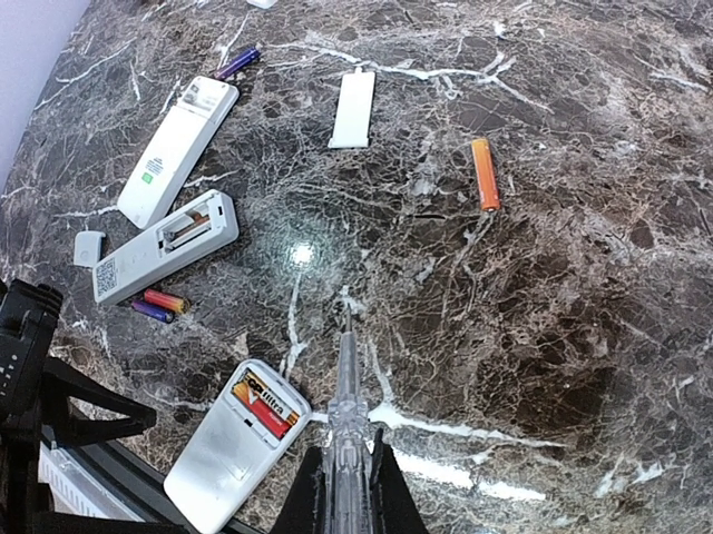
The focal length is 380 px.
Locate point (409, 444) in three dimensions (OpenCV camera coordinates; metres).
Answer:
(0.035, 0.098, 0.195)

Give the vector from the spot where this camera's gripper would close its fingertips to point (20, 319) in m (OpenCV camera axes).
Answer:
(-0.115, -0.034, 0.006)

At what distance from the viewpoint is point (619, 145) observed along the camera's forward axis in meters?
0.181

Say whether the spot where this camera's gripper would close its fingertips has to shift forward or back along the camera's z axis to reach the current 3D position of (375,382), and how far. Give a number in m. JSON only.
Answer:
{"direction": "forward", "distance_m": 0.115}

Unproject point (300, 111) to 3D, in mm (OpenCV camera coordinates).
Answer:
(-33, -112, 258)

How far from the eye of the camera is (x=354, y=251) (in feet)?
0.739

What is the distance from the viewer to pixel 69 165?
367mm

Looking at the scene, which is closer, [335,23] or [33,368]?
[33,368]

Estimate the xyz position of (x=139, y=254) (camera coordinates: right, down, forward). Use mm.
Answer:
(-156, -10, 260)

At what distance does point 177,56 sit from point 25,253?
1.056 ft

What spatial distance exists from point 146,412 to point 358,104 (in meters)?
0.246

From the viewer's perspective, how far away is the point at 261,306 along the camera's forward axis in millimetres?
240

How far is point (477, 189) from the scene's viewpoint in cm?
20.7

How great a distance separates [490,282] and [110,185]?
1.141 feet

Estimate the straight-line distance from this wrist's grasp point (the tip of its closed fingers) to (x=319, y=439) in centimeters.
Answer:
12.9

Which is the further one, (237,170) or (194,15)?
(194,15)

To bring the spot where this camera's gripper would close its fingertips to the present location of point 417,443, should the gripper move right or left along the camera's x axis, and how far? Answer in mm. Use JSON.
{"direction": "right", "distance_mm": 39}

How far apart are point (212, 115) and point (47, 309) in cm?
20.6

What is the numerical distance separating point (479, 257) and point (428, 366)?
0.216ft

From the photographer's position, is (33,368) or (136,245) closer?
(33,368)

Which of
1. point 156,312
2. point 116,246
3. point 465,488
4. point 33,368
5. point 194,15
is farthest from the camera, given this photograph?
point 194,15

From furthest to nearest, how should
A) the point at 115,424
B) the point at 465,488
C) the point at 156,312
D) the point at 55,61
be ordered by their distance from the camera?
the point at 55,61 → the point at 156,312 → the point at 115,424 → the point at 465,488

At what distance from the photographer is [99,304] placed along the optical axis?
11.79 inches

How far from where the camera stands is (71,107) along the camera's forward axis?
0.401m

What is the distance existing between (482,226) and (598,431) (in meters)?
0.132

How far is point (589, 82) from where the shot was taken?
19.2cm

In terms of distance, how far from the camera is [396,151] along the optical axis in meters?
0.228
